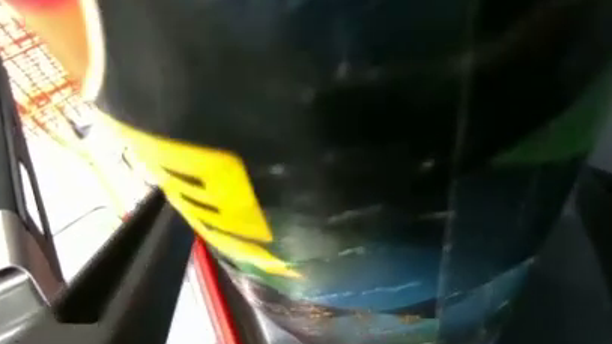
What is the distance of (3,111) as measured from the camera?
0.445m

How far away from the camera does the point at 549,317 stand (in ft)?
0.542

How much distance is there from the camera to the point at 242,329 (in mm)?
190

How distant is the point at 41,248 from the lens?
38.2 cm

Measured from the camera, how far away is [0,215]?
14.81 inches

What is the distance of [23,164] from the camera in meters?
0.430

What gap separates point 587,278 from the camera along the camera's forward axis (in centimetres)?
16.8

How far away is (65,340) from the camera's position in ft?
0.255
